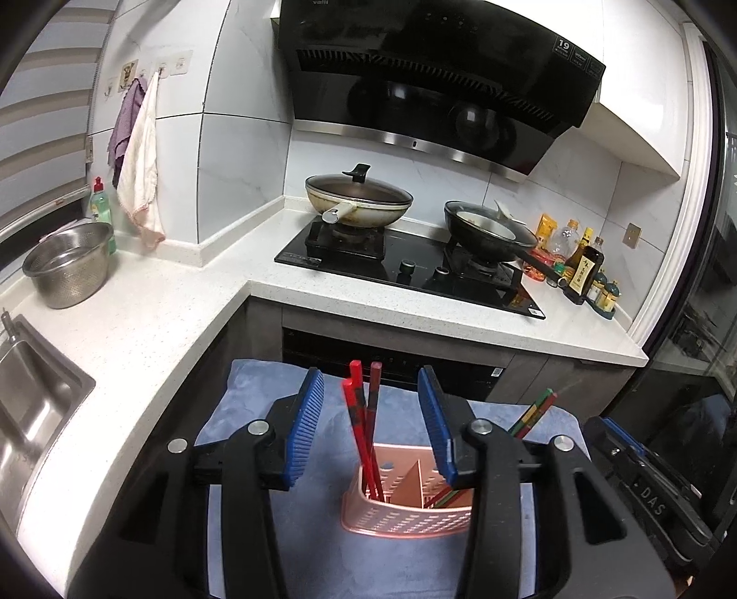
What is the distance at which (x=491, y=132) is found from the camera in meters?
0.767

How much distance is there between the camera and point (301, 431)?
8.4cm

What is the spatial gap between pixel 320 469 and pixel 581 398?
91.8 centimetres

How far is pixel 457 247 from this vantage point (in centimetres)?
92.2

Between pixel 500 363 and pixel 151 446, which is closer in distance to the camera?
pixel 151 446

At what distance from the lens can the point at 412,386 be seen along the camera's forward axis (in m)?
0.732

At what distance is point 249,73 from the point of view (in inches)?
19.48

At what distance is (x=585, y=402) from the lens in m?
0.756

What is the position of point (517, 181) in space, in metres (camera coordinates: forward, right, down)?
(0.911, 0.569, -0.450)

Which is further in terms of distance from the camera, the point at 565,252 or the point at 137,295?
the point at 565,252

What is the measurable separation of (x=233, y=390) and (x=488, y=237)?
2.297 ft

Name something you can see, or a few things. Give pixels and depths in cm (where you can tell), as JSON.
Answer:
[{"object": "steel sink", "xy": [32, 406]}, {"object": "glossy range hood", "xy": [438, 83], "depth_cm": 65.1}]

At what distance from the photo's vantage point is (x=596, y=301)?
2.904 feet

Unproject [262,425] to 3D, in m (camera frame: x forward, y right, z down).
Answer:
(0.077, -0.033, 0.039)

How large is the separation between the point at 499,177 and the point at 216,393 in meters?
1.159

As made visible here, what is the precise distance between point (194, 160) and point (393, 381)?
719mm

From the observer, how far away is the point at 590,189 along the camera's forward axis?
90.4cm

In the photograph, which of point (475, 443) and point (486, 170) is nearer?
point (475, 443)
